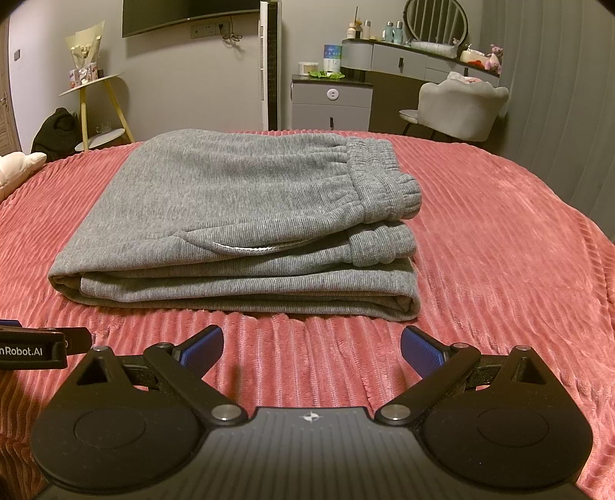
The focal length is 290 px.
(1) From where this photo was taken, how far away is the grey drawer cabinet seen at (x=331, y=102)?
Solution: ~1.276 m
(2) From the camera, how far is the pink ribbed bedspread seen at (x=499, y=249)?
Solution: ~0.279 m
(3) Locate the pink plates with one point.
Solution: I'd need a view that shows the pink plates, and this one doesn't.
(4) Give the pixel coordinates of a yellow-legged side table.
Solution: (x=95, y=108)
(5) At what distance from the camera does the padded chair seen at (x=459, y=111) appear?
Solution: ~1.055 m
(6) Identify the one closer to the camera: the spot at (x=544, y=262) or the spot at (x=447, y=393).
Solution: the spot at (x=447, y=393)
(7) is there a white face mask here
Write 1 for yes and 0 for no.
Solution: 0
